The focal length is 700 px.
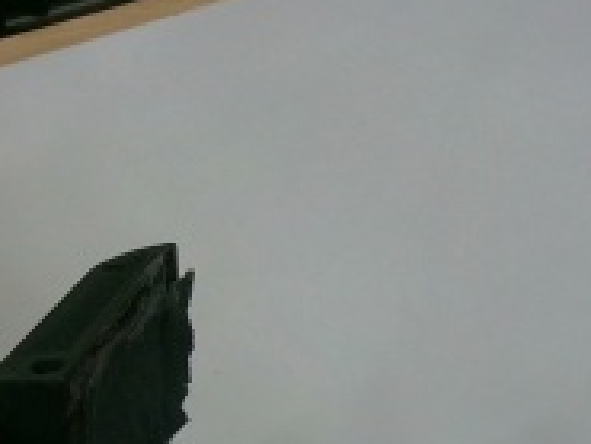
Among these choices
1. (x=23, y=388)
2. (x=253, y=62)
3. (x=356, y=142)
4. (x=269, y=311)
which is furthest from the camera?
(x=253, y=62)

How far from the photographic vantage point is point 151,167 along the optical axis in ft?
1.09

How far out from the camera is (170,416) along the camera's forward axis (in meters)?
0.09

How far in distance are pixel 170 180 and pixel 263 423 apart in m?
0.14

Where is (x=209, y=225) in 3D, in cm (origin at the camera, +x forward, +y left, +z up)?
(29.2, 3.5, -0.2)

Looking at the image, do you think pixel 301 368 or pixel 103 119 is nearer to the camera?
pixel 301 368

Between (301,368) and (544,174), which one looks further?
(544,174)

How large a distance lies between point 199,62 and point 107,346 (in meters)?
0.36

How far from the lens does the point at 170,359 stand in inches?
3.71

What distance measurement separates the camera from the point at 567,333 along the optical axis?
227 mm

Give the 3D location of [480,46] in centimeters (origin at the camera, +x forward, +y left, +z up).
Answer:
(40.7, -10.9, 10.2)

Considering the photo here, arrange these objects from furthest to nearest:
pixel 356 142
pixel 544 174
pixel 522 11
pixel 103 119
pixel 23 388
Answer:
pixel 522 11 → pixel 103 119 → pixel 356 142 → pixel 544 174 → pixel 23 388

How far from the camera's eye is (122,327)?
8.3 centimetres

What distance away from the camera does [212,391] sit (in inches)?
8.75

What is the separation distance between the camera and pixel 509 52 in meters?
0.40

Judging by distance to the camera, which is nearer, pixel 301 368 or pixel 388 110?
pixel 301 368

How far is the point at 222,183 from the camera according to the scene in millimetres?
316

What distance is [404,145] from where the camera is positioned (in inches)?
12.94

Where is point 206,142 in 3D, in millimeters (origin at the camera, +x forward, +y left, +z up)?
(345, 43, 38)

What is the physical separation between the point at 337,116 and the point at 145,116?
0.329ft

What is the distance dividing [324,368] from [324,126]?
15.6cm

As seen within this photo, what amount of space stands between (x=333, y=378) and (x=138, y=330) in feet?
0.48

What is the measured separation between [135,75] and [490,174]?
0.708 feet
